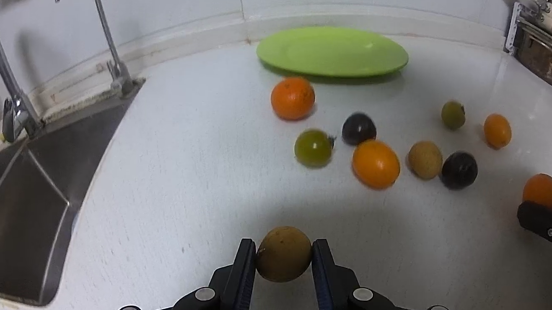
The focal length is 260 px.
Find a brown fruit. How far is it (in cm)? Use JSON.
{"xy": [284, 254], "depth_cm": 10.8}
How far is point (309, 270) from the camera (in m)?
0.137
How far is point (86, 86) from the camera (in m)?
0.392
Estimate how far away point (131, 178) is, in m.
0.200
